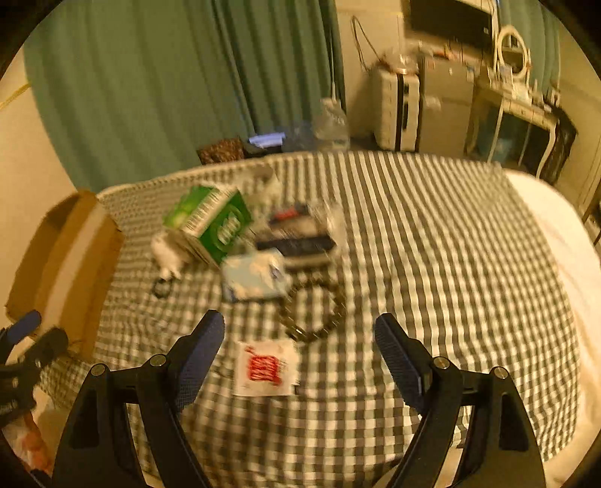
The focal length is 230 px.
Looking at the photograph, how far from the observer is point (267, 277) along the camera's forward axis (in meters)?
0.272

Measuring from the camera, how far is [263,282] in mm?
271

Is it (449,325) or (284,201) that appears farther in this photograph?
(284,201)

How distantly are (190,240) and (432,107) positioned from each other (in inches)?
64.43

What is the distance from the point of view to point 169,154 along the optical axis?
1003mm

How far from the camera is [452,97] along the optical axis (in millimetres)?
1047

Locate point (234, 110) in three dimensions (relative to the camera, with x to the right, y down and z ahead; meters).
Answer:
(-0.569, -1.169, 1.588)

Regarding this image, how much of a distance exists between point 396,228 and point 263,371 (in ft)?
0.841

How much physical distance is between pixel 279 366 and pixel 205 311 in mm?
121

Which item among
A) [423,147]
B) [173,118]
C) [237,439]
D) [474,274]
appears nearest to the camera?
[237,439]

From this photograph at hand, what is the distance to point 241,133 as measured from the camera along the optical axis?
5.732 feet

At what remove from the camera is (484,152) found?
1.331 m

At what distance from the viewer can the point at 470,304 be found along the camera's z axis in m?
0.227

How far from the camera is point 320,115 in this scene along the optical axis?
1.299 m

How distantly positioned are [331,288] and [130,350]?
0.295m

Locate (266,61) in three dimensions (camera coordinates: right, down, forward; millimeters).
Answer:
(-296, -1515, 1351)

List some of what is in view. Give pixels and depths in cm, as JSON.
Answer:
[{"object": "flat red-printed packet", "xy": [266, 369], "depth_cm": 21.7}]

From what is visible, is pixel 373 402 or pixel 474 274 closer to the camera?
pixel 373 402
